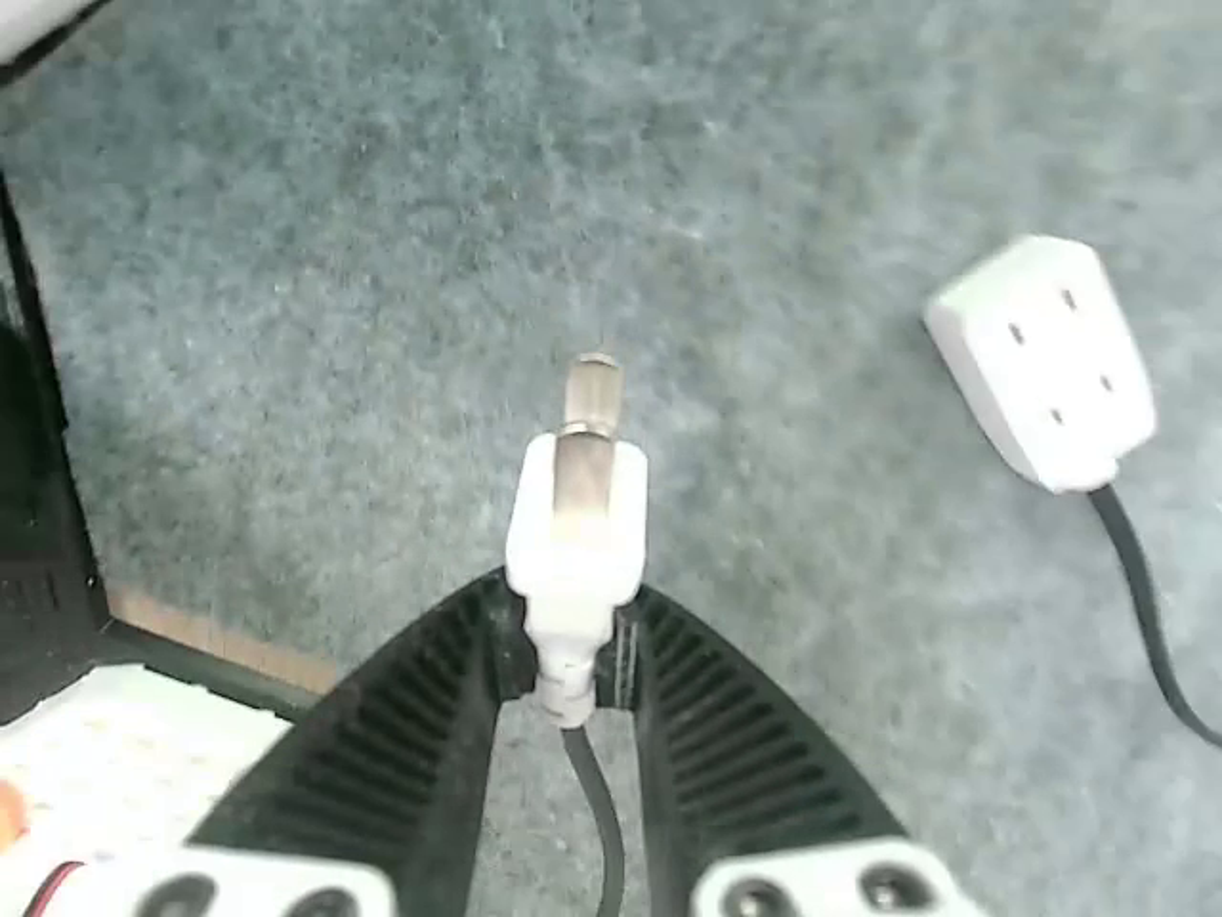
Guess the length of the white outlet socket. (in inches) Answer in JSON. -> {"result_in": 2.3}
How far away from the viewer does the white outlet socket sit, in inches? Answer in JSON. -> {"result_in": 7.0}
